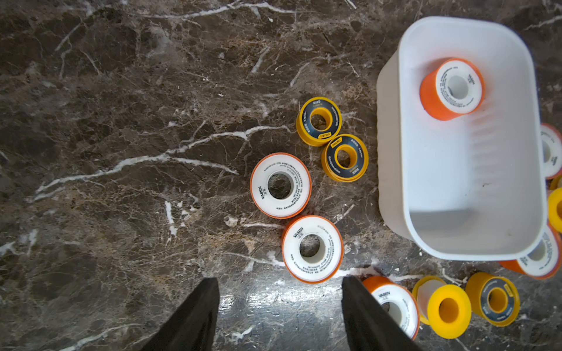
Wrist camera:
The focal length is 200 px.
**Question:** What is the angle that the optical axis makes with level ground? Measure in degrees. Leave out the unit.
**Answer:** 82

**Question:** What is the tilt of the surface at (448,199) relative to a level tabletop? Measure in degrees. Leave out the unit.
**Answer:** 1

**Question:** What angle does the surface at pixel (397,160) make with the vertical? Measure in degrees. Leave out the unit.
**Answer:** 9

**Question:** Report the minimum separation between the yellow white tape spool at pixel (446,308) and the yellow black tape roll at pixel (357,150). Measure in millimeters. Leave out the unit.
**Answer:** 149

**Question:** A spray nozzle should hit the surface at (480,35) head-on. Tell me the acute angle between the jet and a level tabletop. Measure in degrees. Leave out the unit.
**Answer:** 9

